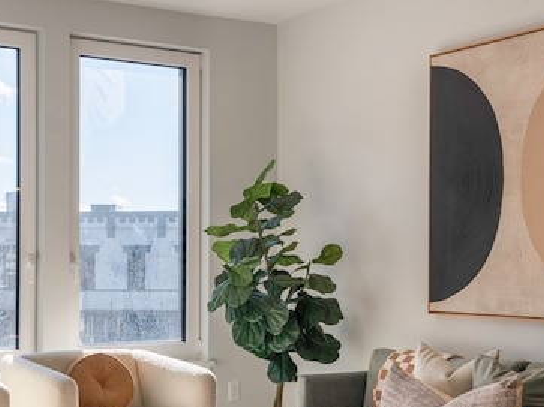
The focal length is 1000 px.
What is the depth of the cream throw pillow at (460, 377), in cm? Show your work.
Edges: (414, 350), (498, 359)
Physical size ≈ 34.3 cm
Size in pixels = √((498 − 414)² + (359 − 350)²) = 84 px
Depth = focal length × physical size / size in pixels = 1000 × 34.3 / 84 = 408.3 cm
